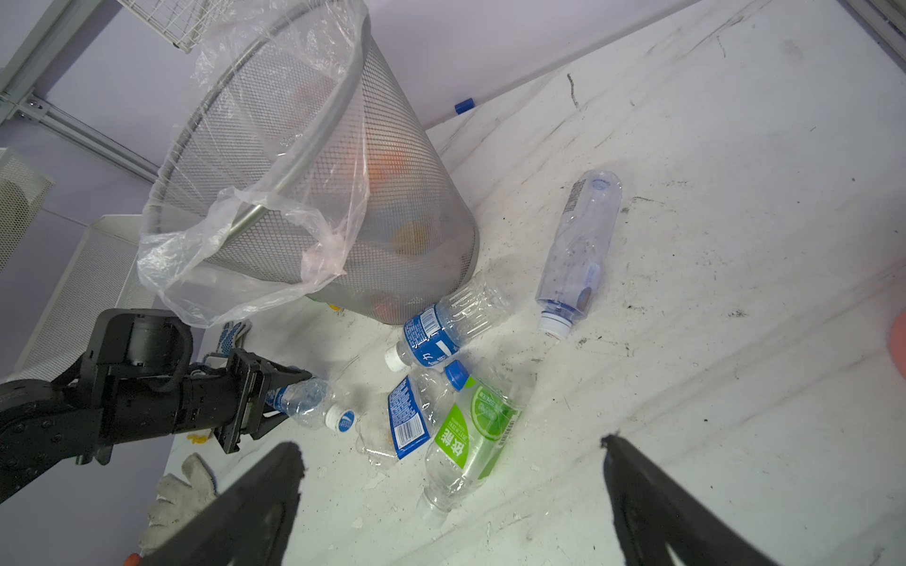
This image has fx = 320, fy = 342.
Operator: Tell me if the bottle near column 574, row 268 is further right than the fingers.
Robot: yep
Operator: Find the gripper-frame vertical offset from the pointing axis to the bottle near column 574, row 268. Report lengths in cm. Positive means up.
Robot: -5.7
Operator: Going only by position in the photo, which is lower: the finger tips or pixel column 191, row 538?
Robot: pixel column 191, row 538
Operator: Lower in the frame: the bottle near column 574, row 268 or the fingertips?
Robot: the fingertips
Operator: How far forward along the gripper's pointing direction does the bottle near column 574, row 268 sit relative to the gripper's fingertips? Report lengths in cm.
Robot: 23.5
